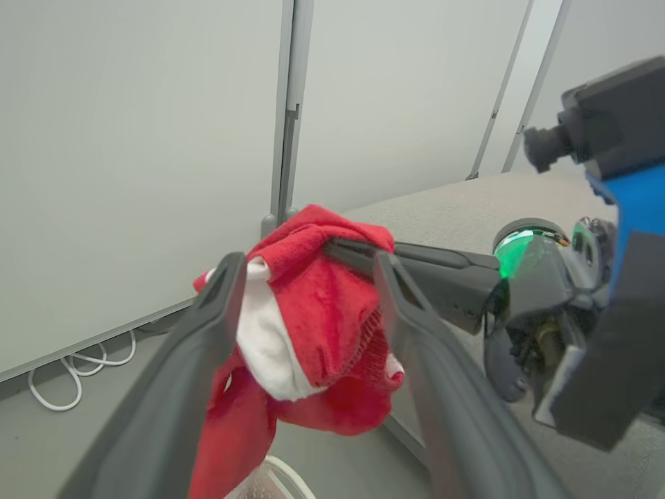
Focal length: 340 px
does the spot at pixel x=555, y=315 sit further than 10 inches away from the lens
Answer:
no
does the spot at pixel x=57, y=156 sit further than 9.2 inches away from the lens
Answer:
yes
does the spot at pixel x=8, y=185 sit further than 30 inches away from the lens
Answer:
no
does the spot at pixel x=439, y=111 sit further than 100 inches away from the lens
Answer:
no
does the spot at pixel x=47, y=307 sit further than 11 inches away from the lens
Answer:
yes
does the spot at pixel x=368, y=142 sit further than 88 inches away from the lens
Answer:
no
Checking: how far is the spot at pixel x=213, y=49 from my camera right now?
Answer:
22.3 inches
What distance separates the spot at pixel x=368, y=142 from the spot at pixel x=213, y=49?
Answer:
20.1 inches
